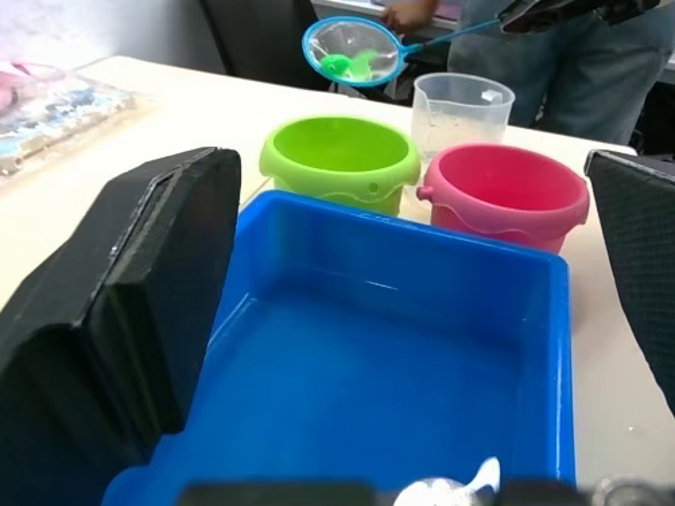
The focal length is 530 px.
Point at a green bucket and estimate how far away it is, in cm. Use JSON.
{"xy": [349, 160], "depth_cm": 43.9}
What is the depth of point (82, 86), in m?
0.625
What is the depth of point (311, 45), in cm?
50.0
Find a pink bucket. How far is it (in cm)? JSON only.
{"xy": [501, 193], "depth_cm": 42.5}
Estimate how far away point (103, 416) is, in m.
0.062
